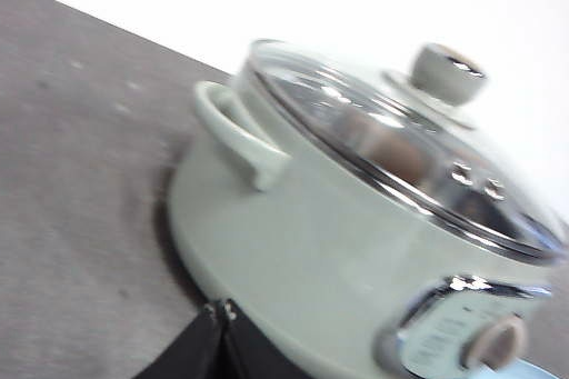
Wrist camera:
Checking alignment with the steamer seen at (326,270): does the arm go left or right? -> Right
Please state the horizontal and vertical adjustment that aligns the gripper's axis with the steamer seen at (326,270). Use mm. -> Right 53 millimetres, down 46 millimetres
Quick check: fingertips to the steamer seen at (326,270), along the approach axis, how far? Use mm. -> About 117 millimetres
